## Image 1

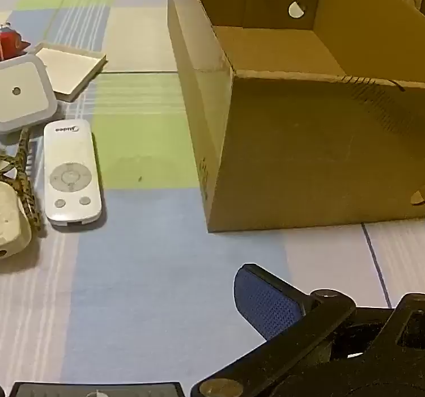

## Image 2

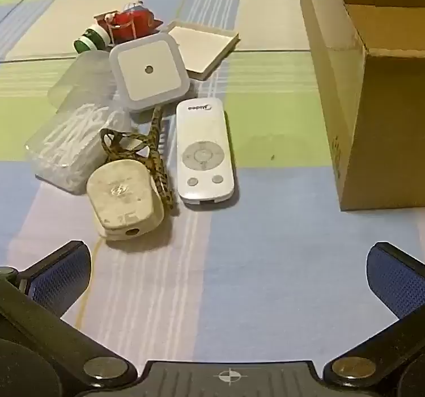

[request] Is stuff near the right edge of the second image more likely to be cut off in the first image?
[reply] No
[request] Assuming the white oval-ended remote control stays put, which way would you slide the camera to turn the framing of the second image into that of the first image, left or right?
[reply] Right
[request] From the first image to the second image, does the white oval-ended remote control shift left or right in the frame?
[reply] Right
